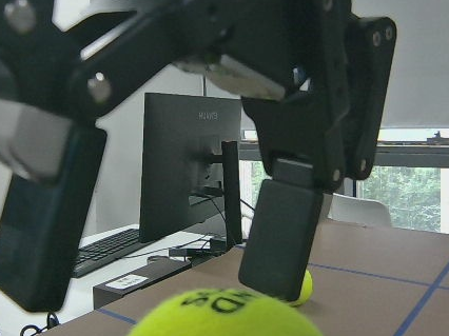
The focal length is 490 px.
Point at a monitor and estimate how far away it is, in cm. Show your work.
Position in the image: (191, 132)
Edge pixels: (190, 225), (195, 95)
Apparent size = √((195 - 190)² + (225 - 95)²) = 130 px
True size ≈ 31.4 cm
Distance from the camera = focal length × true size / apparent size = 490 × 31.4 / 130 = 118.4 cm
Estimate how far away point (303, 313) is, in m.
0.73
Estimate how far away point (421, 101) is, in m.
2.37
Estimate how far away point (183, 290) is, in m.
0.83
